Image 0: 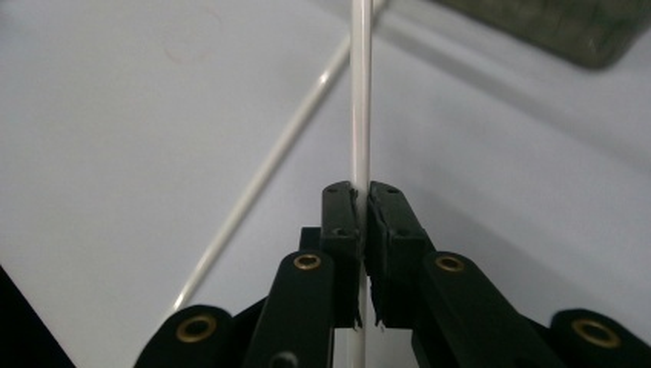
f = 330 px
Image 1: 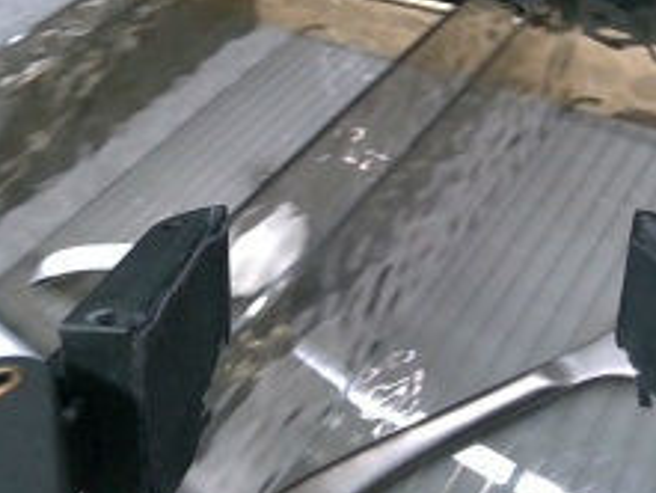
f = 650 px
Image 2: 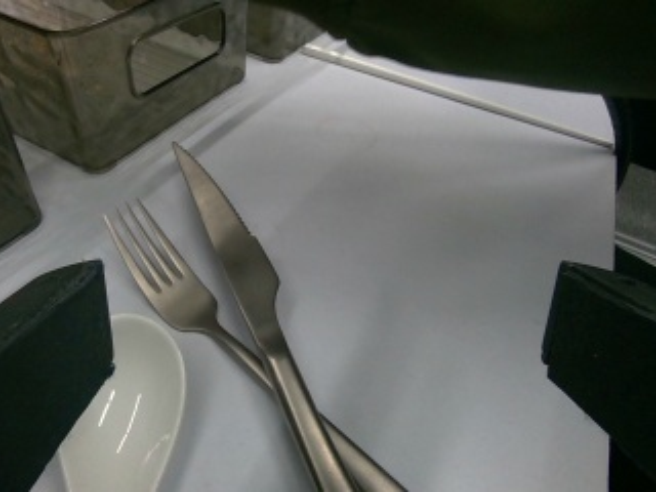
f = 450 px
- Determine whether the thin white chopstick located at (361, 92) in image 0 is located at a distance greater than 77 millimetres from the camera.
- Yep
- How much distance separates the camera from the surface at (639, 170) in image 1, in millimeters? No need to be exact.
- Measured from the camera, the surface at (639, 170) in image 1 is 282 millimetres away.
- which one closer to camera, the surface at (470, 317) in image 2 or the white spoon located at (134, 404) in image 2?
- Depth-wise, of the surface at (470, 317) in image 2 and the white spoon located at (134, 404) in image 2, the nearer is the white spoon located at (134, 404) in image 2.
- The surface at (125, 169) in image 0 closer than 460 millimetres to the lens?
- Yep
